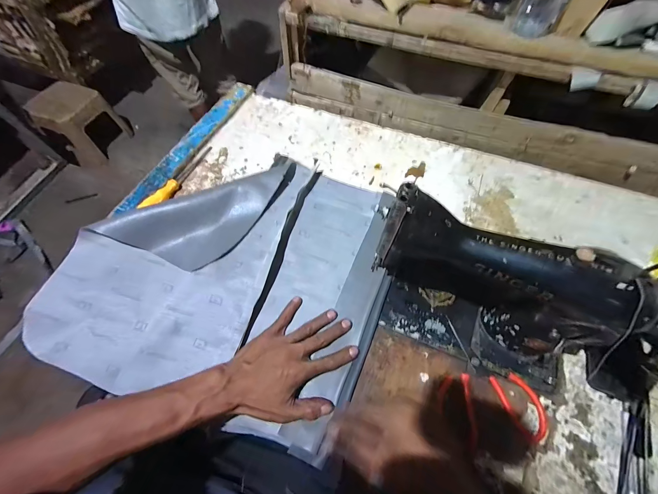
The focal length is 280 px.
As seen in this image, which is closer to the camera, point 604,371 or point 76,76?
point 604,371

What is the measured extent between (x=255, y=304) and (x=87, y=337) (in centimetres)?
24.8

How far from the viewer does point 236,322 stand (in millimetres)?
404

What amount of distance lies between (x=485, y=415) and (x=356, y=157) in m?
0.492

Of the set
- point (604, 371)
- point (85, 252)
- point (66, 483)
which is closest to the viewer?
point (66, 483)

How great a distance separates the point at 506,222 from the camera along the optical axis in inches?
20.02

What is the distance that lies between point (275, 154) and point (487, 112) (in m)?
0.482

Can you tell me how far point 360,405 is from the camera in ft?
1.226

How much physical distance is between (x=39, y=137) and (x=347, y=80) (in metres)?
1.674

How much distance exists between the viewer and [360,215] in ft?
1.697

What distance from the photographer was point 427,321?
431mm

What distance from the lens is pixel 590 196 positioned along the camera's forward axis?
529 mm

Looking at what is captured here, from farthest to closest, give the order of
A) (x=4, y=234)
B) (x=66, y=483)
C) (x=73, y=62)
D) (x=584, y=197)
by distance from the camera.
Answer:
(x=73, y=62)
(x=4, y=234)
(x=584, y=197)
(x=66, y=483)

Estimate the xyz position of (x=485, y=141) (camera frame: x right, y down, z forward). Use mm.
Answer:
(372, -251, 667)

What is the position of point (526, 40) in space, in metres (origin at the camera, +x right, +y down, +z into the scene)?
(0.356, -0.373, 0.504)

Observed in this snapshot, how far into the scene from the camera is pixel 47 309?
0.420m

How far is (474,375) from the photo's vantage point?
0.392 metres

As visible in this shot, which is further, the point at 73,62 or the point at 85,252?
the point at 73,62

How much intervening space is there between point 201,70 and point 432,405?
155.9 centimetres

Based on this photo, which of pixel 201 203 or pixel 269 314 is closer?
pixel 269 314

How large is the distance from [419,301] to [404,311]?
0.030 metres

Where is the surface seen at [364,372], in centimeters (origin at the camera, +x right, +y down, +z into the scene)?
(5.0, 17.7, 39.5)

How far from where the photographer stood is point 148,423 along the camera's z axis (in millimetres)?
297
